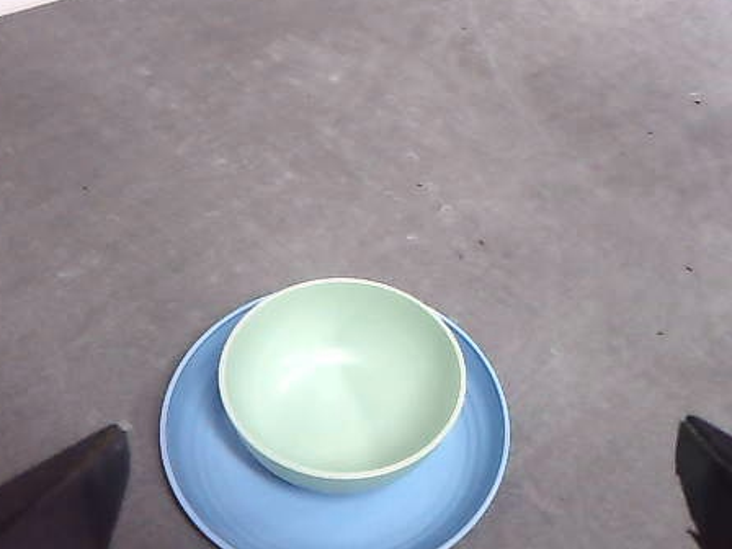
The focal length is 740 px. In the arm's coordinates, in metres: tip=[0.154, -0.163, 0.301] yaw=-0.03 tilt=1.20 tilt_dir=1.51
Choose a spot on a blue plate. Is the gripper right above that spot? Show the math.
Blue plate: pixel (298, 533)
Spot straight below the gripper: below the picture
Error right in the picture ≈ -0.040 m
Error up in the picture ≈ 0.133 m
Picture right, in the arm's axes = (cos(yaw), sin(yaw)) = (cos(-0.03), sin(-0.03)) = (1.000, -0.030)
Picture up, in the arm's axes = (-sin(yaw), cos(yaw)) = (0.030, 1.000)
Move = error right × picture right + error up × picture up = -0.040 × (1.000, -0.030) + 0.133 × (0.030, 1.000) = (-0.036, 0.134) m
Target = tip + move = (0.154, -0.163) + (-0.036, 0.134) = (0.118, -0.029) m
Distance to move = √((-0.036)² + 0.134²) = 0.139 m
Lined up (within 0.02 m)? 0.139 ≥ 0.02, so no
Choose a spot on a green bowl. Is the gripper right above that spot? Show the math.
Green bowl: pixel (340, 370)
Spot straight below the gripper: below the picture
Error right in the picture ≈ -0.023 m
Error up in the picture ≈ 0.239 m
Picture right, in the arm's axes = (cos(yaw), sin(yaw)) = (cos(-0.03), sin(-0.03)) = (1.000, -0.030)
Picture up, in the arm's axes = (-sin(yaw), cos(yaw)) = (0.030, 1.000)
Move = error right × picture right + error up × picture up = -0.023 × (1.000, -0.030) + 0.239 × (0.030, 1.000) = (-0.016, 0.240) m
Target = tip + move = (0.154, -0.163) + (-0.016, 0.240) = (0.138, 0.077) m
Distance to move = √((-0.016)² + 0.240²) = 0.241 m
Lined up (within 0.02 m)? 0.241 ≥ 0.02, so no
